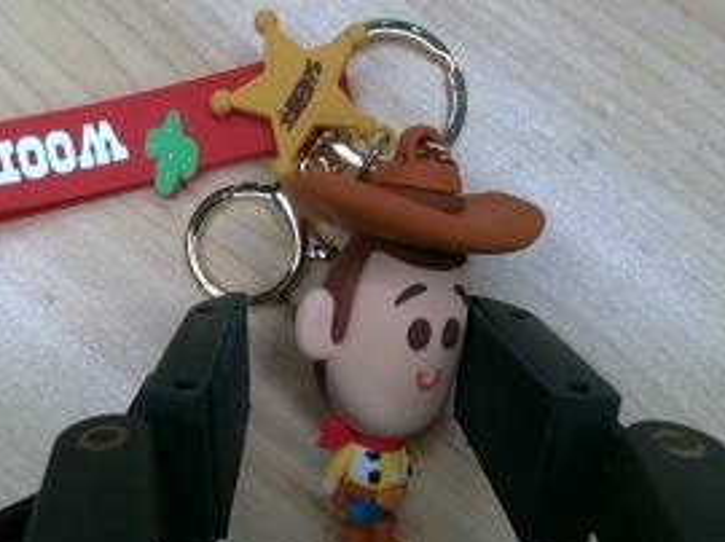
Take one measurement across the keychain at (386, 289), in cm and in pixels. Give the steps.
True size ≈ 3.9 cm
Endpoints: (296, 333), (543, 216)
Size in the image = √((543 - 296)² + (333 - 216)²) = 273 px
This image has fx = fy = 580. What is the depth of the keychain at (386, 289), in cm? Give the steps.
Depth = focal length × true size / size in the image = 580 × 3.9 / 273 = 8.3 cm
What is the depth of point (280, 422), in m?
0.115
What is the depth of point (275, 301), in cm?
11.5
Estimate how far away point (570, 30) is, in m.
0.113
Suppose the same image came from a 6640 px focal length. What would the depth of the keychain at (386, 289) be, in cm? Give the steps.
Depth = focal length × true size / size in the image = 6640 × 3.9 / 273 = 94.9 cm
